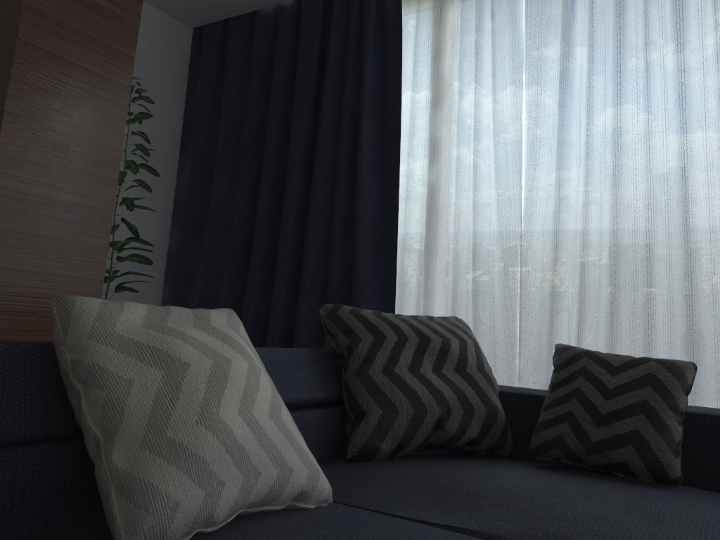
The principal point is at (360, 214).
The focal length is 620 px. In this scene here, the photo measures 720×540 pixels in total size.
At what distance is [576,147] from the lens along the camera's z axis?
2.75 meters

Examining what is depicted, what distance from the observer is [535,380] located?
2646 mm

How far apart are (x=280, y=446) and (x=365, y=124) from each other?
2.26 metres

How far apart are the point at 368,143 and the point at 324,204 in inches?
15.8

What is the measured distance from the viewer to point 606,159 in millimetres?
2680

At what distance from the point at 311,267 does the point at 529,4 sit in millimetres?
1686

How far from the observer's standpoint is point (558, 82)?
286cm

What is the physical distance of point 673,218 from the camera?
2.49m

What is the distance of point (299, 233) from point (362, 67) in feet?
3.12

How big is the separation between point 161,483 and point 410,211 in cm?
227

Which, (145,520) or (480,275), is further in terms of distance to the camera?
(480,275)

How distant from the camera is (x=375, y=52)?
3.34 m

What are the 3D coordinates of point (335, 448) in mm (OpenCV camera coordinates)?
(-69, 662, 1758)

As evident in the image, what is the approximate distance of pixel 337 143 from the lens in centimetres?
334

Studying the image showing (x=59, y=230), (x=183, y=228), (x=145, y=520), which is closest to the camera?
(x=145, y=520)

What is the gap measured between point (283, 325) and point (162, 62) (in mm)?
1857

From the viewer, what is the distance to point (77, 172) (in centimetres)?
222

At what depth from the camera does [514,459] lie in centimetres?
192

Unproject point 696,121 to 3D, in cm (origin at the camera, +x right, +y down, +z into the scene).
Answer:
(135, -37, 249)

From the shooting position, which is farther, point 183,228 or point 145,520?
point 183,228

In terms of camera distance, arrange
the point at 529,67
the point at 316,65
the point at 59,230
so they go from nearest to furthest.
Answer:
1. the point at 59,230
2. the point at 529,67
3. the point at 316,65

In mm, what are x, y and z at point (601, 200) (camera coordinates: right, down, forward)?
(1036, -62, 2664)
